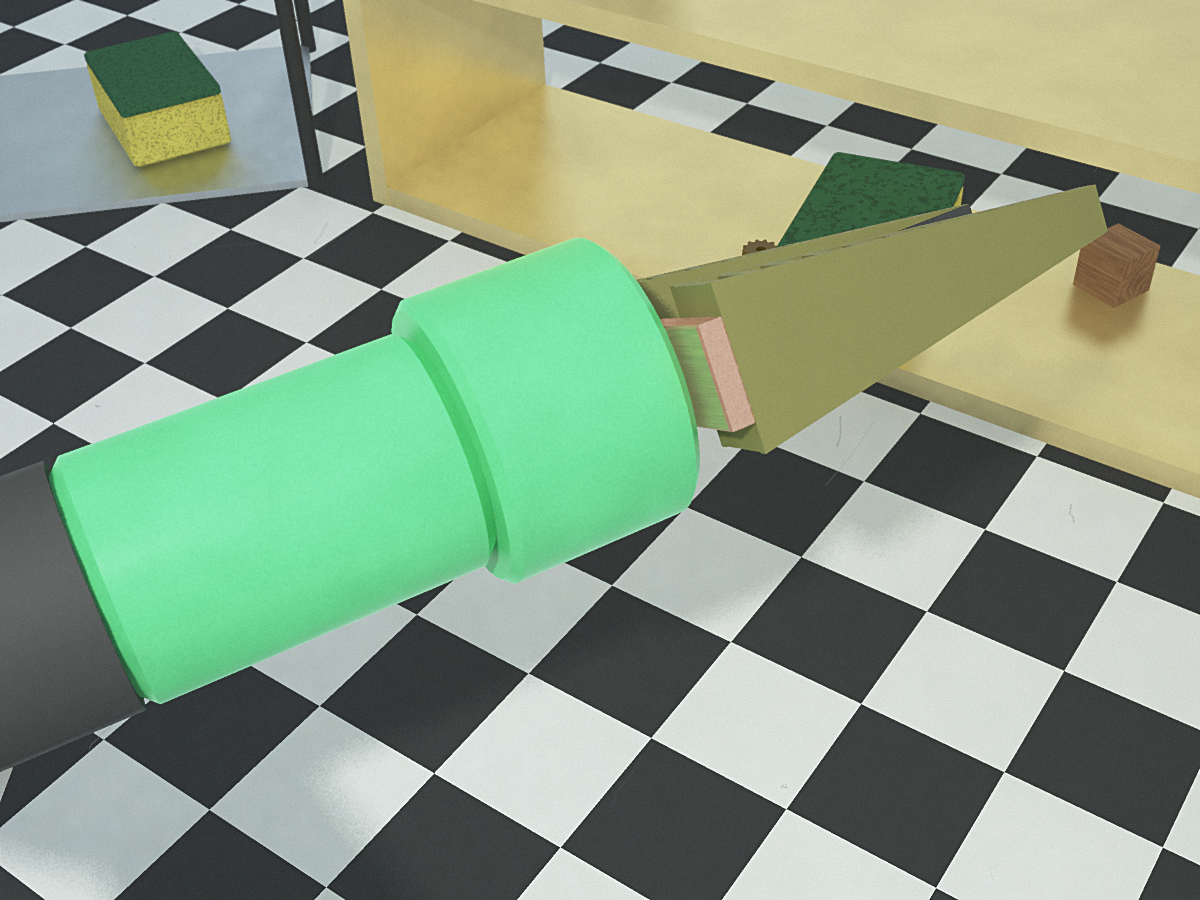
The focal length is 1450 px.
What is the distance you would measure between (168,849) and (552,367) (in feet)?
1.073

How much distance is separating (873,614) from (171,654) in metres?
0.387

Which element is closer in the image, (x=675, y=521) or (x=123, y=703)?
(x=123, y=703)

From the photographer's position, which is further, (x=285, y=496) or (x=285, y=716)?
(x=285, y=716)

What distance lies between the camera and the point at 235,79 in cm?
100.5

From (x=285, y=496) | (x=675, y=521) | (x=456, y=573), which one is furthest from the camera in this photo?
(x=675, y=521)

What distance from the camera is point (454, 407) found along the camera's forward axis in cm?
29.0

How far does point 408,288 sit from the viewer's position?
80.7cm

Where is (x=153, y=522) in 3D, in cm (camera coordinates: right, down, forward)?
(-8.3, 1.4, 26.9)

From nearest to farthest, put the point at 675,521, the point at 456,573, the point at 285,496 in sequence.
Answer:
the point at 285,496 → the point at 456,573 → the point at 675,521

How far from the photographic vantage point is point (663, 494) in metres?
0.304

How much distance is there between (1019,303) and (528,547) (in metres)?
0.524

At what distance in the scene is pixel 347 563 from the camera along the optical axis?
11.10 inches

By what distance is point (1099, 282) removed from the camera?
29.49 inches

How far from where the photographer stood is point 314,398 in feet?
0.938

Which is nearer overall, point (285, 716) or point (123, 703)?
point (123, 703)

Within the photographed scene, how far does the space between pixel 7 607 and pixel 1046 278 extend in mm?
627

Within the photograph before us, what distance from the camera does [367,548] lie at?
11.12 inches

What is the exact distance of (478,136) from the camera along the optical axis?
0.913 m

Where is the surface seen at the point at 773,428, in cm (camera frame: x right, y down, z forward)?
(3.5, -0.4, 28.9)

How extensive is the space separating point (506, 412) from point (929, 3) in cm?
49.1

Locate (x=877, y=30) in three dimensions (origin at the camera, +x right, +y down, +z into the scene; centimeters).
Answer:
(12.9, -19.4, 67.1)

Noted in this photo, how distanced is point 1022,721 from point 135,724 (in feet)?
1.143
